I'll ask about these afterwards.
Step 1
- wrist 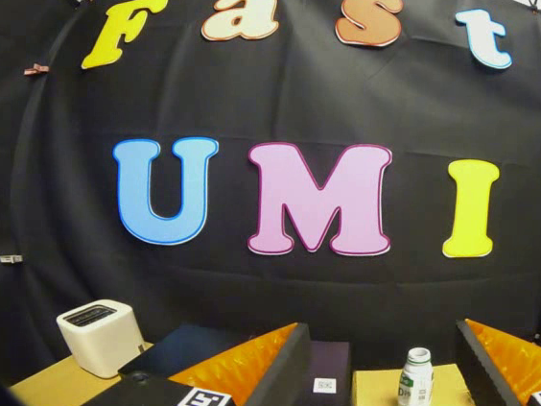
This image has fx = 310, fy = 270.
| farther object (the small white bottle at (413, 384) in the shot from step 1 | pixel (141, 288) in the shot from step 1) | Pixel (141, 288) in the shot from step 1. |
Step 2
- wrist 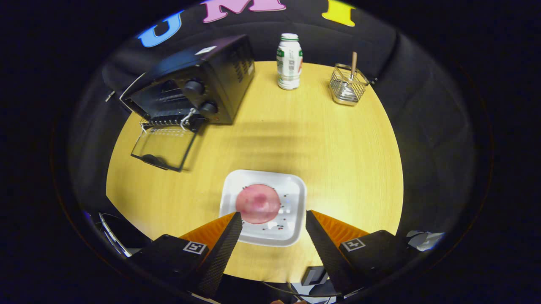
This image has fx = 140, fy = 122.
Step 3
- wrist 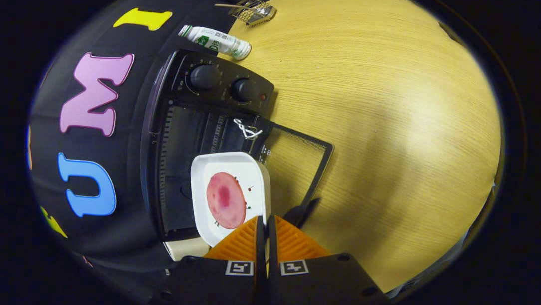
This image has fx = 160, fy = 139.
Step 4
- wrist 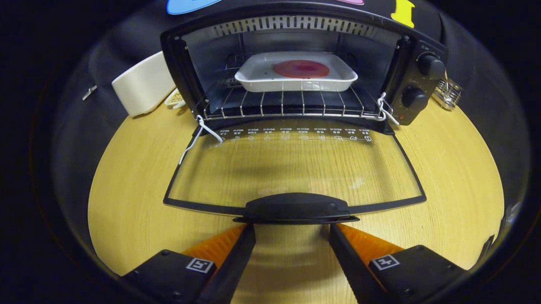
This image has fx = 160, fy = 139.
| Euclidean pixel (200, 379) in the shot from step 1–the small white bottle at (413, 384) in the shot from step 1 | 0.472 m. |
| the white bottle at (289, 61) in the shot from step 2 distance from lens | 0.257 m. |
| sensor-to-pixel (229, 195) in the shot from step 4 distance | 0.182 m. |
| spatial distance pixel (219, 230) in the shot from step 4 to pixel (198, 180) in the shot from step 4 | 0.079 m. |
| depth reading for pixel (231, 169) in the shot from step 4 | 0.204 m. |
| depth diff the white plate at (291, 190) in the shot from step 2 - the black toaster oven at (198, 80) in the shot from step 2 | 0.093 m. |
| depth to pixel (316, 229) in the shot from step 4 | 0.146 m. |
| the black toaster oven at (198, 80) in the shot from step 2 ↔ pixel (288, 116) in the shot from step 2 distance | 0.219 m. |
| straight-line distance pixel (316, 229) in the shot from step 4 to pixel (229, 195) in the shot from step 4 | 0.107 m. |
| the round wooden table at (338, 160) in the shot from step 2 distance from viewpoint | 0.268 m. |
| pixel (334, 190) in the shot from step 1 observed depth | 0.777 m. |
